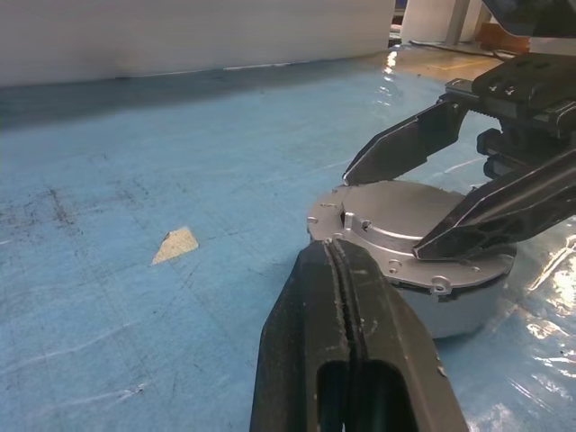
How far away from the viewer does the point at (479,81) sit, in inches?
~6.5 inches

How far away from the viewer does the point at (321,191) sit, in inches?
~10.7 inches

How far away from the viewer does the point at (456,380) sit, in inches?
~5.5 inches

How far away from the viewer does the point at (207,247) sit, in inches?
~8.1 inches

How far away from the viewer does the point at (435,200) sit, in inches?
~6.3 inches

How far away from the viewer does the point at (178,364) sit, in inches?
~5.6 inches

